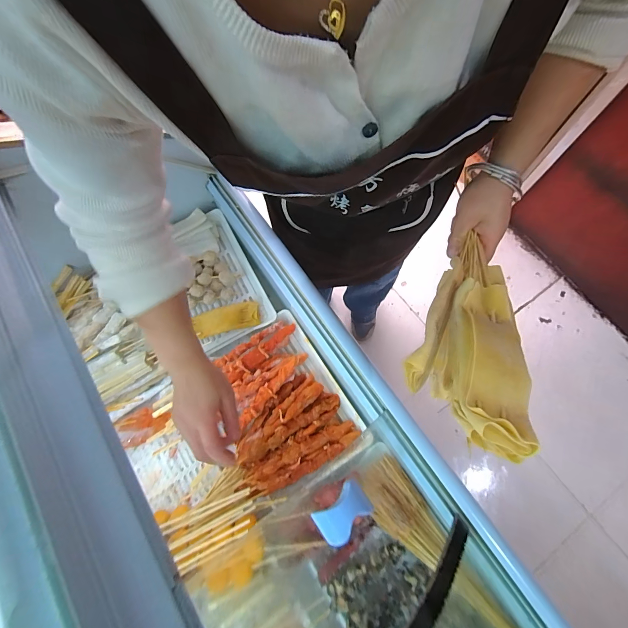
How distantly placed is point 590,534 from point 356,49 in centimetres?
137.0

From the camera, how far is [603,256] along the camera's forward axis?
105.9cm

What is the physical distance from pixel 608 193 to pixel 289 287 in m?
1.113

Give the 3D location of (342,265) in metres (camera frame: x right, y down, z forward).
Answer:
(0.060, -0.102, 0.664)

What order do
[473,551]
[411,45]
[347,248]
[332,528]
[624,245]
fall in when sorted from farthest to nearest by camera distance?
1. [624,245]
2. [347,248]
3. [473,551]
4. [332,528]
5. [411,45]

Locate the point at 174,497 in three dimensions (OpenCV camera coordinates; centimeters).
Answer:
(-24.4, 32.1, 55.0)

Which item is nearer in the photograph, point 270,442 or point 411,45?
point 411,45

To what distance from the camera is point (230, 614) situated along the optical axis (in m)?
0.450

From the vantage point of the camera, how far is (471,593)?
0.453 meters

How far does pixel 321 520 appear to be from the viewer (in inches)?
13.12

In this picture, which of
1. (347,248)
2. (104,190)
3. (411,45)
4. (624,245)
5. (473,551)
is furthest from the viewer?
(624,245)

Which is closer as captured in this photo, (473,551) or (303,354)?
(473,551)

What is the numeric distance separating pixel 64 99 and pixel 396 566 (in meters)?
0.642

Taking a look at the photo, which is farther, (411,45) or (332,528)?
(332,528)

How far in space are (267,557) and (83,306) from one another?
568mm

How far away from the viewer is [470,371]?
0.224m

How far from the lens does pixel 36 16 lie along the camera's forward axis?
0.143 metres

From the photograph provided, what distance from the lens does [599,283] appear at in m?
1.109

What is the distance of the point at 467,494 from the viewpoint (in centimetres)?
44.8

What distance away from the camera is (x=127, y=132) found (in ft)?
0.727

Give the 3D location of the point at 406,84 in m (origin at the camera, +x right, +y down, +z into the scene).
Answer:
(0.058, -0.144, 0.197)

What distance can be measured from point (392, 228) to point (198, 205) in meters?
0.413

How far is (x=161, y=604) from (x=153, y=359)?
385 millimetres
